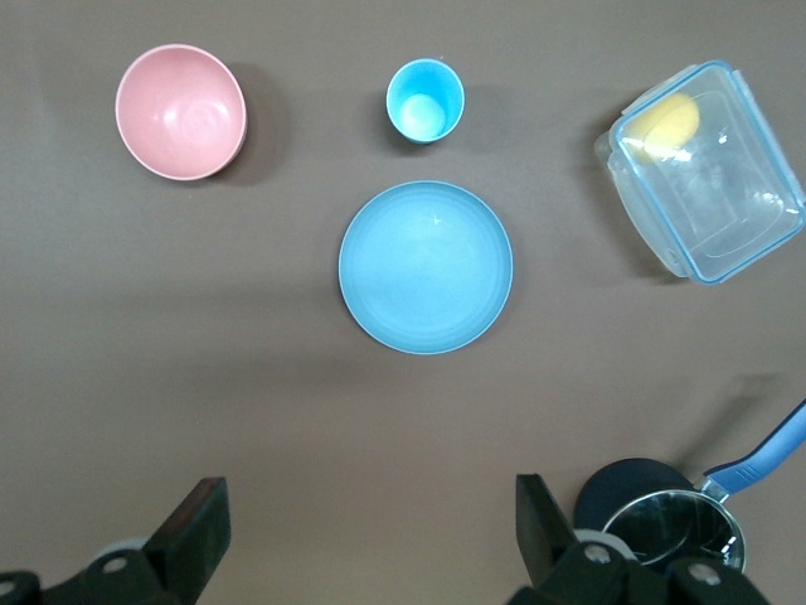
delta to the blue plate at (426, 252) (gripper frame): Right 0.039 m, then up 0.072 m, then forward 0.427 m.
